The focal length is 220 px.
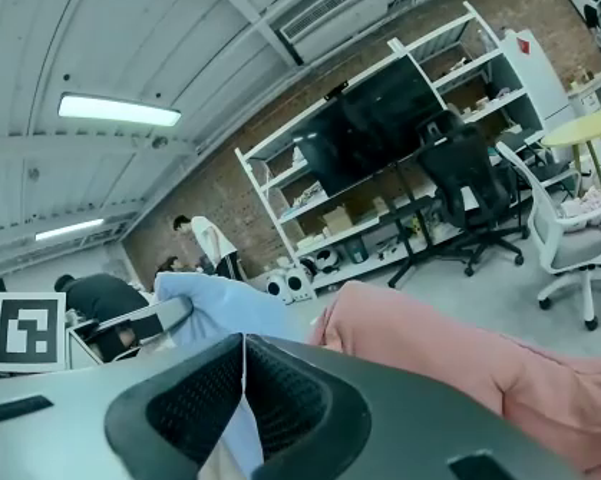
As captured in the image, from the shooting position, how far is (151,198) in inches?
142.17

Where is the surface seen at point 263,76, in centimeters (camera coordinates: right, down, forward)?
(-40.5, -221.1, 248.0)

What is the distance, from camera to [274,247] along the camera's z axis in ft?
10.352

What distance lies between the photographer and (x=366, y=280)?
7.759 ft

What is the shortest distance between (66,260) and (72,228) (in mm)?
1162

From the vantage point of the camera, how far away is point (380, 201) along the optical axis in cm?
216.7

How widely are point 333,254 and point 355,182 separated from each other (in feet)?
3.169

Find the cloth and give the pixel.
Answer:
(230,444)

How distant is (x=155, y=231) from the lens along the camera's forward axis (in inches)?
151.11

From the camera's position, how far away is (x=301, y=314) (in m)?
2.317

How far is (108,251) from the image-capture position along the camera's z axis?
353.7 centimetres

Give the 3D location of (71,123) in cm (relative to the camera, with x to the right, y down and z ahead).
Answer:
(-214.1, -114.7, 118.8)

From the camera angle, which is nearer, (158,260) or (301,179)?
(301,179)

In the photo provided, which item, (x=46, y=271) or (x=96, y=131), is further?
(x=46, y=271)

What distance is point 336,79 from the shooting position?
2.335 metres

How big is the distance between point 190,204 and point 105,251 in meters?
2.422

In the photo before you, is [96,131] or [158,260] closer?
[96,131]

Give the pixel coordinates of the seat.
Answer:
(535, 387)

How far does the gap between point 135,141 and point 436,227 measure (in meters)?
3.574
